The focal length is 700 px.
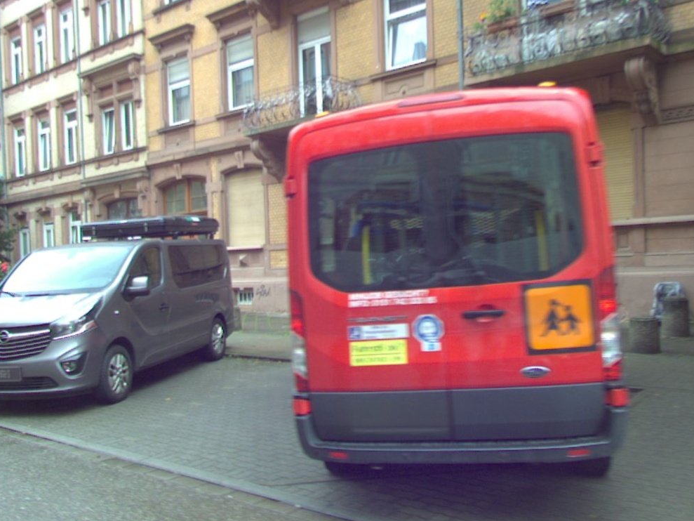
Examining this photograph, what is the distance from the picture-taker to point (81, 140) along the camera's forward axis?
79.5 ft

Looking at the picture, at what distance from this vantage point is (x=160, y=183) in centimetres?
2163

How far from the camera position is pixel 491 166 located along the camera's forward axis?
161 inches

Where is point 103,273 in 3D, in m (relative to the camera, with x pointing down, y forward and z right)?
(0.20, 10.97, -3.90)

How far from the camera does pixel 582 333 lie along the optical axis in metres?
3.94

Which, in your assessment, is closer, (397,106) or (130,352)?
(397,106)

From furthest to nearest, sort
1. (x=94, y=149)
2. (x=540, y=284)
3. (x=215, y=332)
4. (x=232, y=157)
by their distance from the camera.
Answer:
1. (x=94, y=149)
2. (x=232, y=157)
3. (x=215, y=332)
4. (x=540, y=284)

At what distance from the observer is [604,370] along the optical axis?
3881 millimetres

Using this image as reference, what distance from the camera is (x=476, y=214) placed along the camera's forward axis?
403 cm

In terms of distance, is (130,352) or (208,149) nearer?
(130,352)

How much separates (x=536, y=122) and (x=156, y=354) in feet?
21.3

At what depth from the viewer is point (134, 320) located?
8.49 m

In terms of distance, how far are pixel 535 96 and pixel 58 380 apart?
19.0ft

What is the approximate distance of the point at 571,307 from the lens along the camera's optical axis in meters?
3.95

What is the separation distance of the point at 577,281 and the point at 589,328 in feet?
0.85

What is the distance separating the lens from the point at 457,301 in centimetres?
401

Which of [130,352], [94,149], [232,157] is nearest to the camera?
[130,352]

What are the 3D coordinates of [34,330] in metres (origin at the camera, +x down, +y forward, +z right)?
(0.75, 7.51, -3.46)

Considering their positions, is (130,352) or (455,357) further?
(130,352)

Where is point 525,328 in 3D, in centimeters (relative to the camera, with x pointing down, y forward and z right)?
(37, 394, 98)

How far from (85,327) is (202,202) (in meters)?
13.7

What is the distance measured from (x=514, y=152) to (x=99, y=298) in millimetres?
5464

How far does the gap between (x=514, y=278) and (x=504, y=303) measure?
0.16 metres
